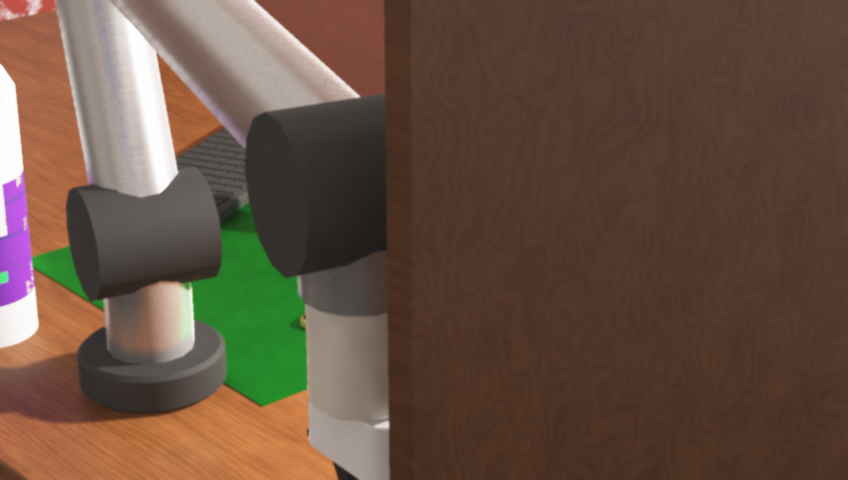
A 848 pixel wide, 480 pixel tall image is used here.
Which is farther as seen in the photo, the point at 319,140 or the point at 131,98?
the point at 131,98

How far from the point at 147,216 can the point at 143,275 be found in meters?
0.049

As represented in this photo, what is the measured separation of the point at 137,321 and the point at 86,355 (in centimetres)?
6.5

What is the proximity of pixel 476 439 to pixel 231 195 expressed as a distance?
3.078 ft

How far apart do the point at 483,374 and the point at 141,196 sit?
537 mm

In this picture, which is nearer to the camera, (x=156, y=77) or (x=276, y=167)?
(x=276, y=167)

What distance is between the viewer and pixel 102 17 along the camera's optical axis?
4.645ft

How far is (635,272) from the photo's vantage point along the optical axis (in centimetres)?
103.5

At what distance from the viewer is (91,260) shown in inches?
55.88

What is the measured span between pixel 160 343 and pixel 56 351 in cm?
15.4

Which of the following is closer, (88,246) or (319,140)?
(319,140)

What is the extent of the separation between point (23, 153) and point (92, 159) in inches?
25.44

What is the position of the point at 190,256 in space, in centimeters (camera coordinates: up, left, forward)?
(-1.4, 19.2, 143.3)

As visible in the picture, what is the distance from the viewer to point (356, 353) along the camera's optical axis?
40.21 inches

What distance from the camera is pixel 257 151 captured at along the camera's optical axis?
3.306ft

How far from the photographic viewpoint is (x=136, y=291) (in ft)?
4.723

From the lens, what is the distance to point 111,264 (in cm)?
140.2

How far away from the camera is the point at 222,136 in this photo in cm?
204.4

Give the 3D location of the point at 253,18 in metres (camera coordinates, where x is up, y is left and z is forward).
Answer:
(0.145, 0.112, 1.139)

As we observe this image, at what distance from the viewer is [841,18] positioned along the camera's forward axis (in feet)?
3.621

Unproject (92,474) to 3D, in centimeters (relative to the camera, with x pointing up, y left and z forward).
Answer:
(-18.5, 26.1, 137.0)
